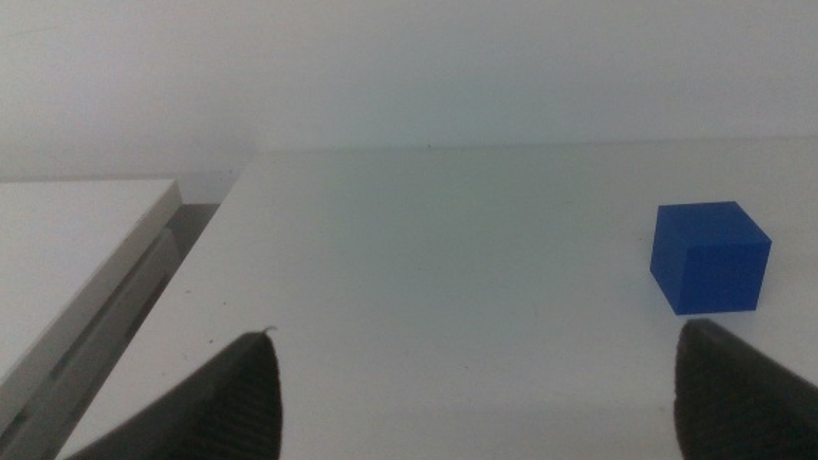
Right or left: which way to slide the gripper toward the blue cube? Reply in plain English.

The blue cube? right.

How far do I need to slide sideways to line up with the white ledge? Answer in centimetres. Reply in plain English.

It's 27.0 centimeters to the left.

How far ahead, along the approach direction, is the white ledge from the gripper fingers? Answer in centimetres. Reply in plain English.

32.2 centimeters or so.

